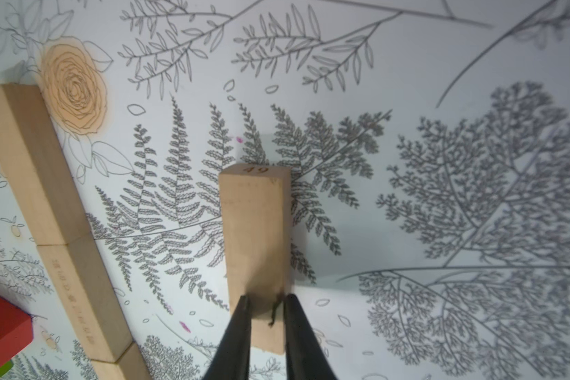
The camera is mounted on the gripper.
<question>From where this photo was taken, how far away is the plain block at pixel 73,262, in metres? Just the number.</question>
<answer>0.123</answer>
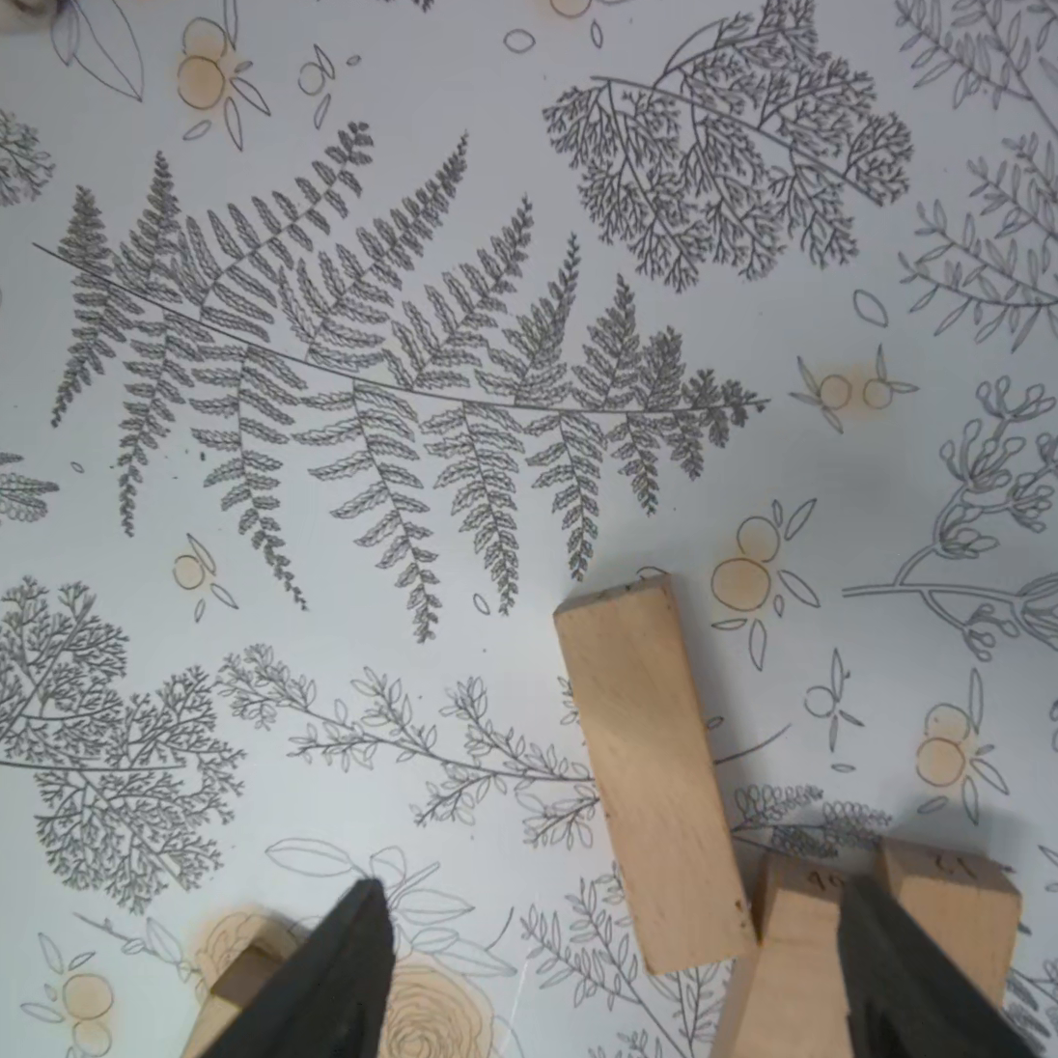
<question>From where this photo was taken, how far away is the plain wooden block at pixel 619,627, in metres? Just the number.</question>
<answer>0.135</answer>
